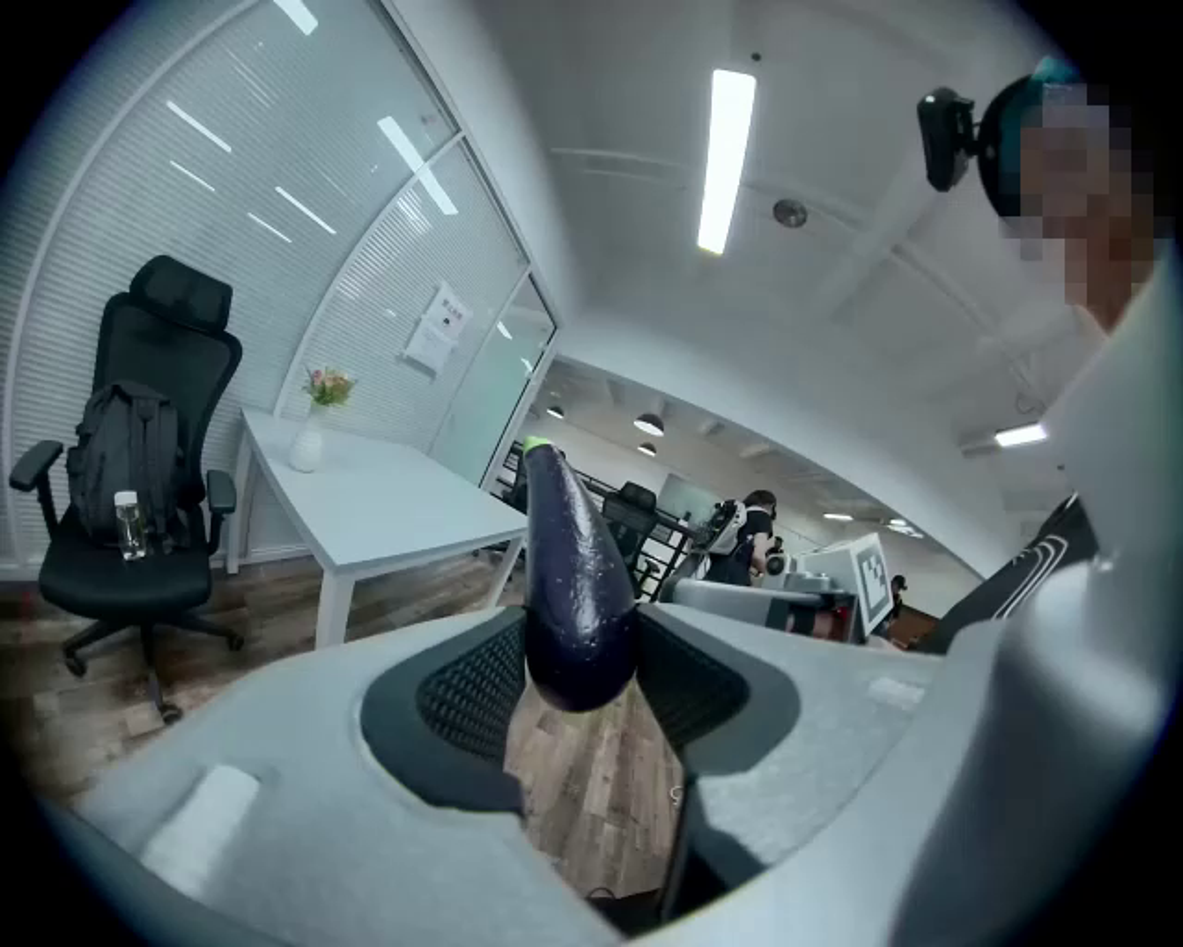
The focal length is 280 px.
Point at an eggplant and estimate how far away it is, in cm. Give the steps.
Pixel: (568, 576)
Endpoints: (527, 578), (628, 577)
Apparent size = √((628 − 527)² + (578 − 577)²) = 101 px
True size ≈ 3.9 cm
Depth = focal length × true size ÷ apparent size = 280 × 3.9 ÷ 101 = 10.8 cm
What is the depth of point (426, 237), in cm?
106.4
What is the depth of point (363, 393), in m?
1.189
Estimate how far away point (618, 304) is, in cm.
297.6
